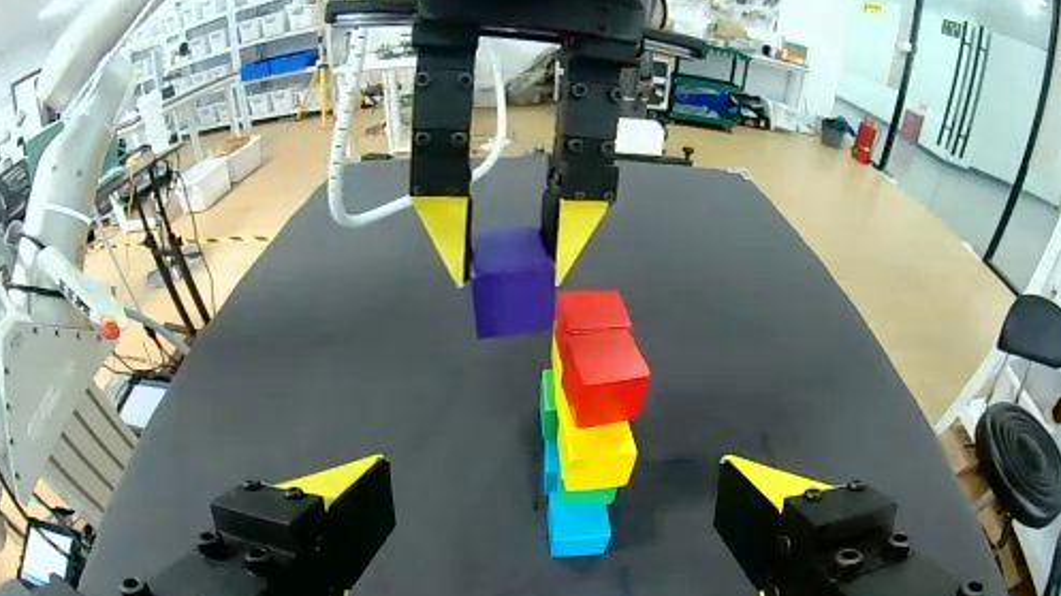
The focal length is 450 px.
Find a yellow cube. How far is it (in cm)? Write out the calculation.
Pixel: (596, 453)
Opposite edges: (559, 432), (629, 428)
Size in the image = √((629 − 559)² + (432 − 428)²) = 70 px
Physical size ≈ 3.2 cm
Distance = focal length × physical size ÷ size in the image = 450 × 3.2 ÷ 70 = 20.6 cm
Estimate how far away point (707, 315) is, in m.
0.41
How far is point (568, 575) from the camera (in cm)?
21.8
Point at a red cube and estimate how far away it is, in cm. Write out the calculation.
Pixel: (607, 374)
Opposite edges: (600, 332), (611, 421)
Size in the image = √((611 − 600)² + (421 − 332)²) = 90 px
Physical size ≈ 4.0 cm
Distance = focal length × physical size ÷ size in the image = 450 × 4.0 ÷ 90 = 20.0 cm
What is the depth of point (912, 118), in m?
3.17
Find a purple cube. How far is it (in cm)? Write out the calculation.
Pixel: (511, 265)
Opposite edges: (513, 229), (513, 334)
Size in the image = 334 − 229 = 105 px
Physical size ≈ 4.2 cm
Distance = focal length × physical size ÷ size in the image = 450 × 4.2 ÷ 105 = 18.0 cm
